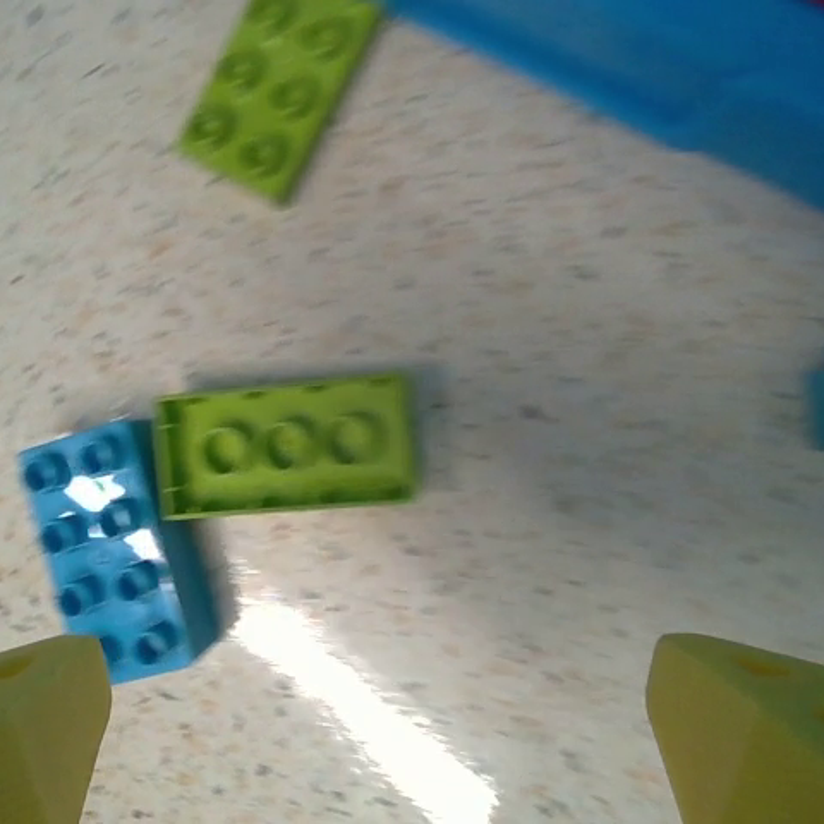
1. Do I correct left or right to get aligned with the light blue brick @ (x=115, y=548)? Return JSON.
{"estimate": "left"}
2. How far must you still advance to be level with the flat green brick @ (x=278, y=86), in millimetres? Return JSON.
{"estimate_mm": 117}
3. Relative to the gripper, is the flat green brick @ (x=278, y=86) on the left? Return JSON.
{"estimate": true}
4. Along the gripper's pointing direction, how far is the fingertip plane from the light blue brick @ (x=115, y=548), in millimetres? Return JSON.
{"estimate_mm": 67}
